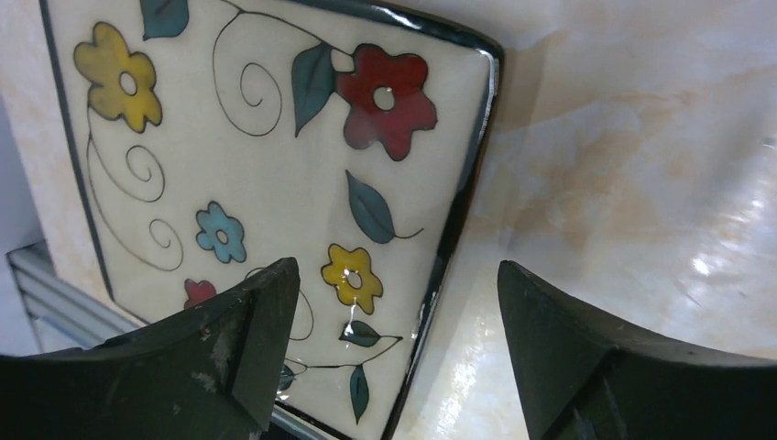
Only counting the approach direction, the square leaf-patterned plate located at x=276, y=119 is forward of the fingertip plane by 5 centimeters.
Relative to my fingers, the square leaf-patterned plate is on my left.
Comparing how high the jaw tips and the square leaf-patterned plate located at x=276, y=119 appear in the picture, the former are lower.
